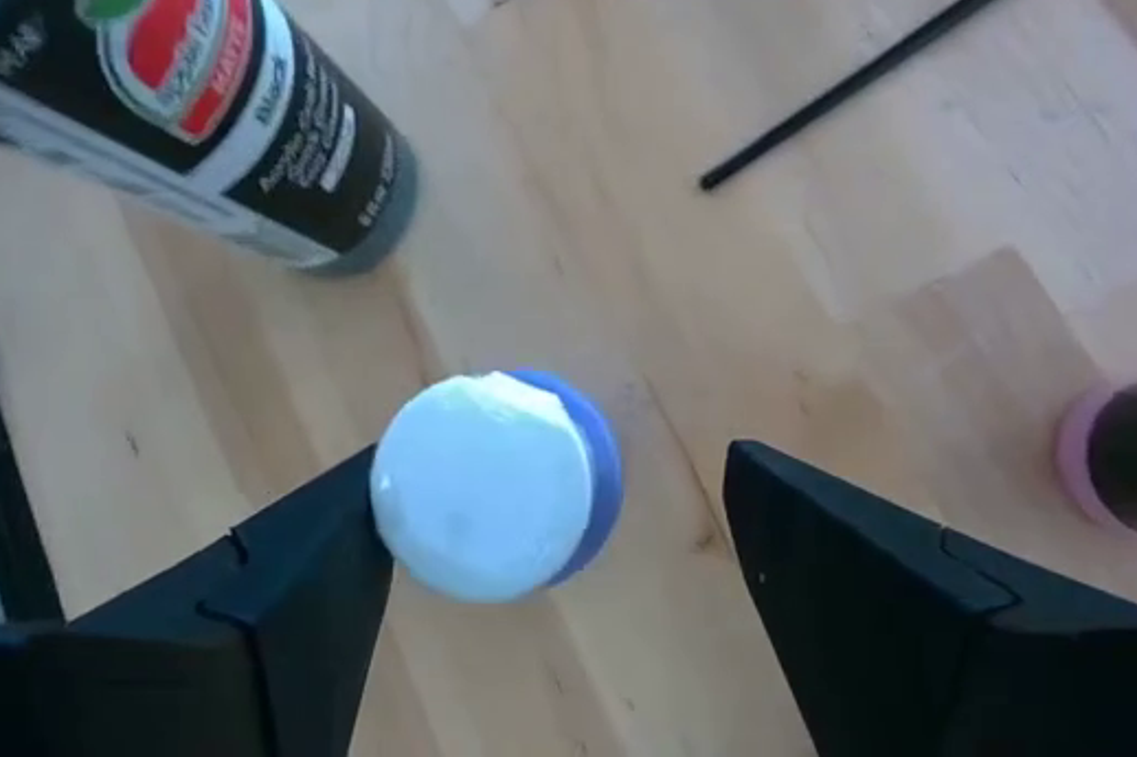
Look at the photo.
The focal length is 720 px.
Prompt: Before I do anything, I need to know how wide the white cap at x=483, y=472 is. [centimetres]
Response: 2.6 centimetres

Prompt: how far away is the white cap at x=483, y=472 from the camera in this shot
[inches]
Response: 3.2 inches

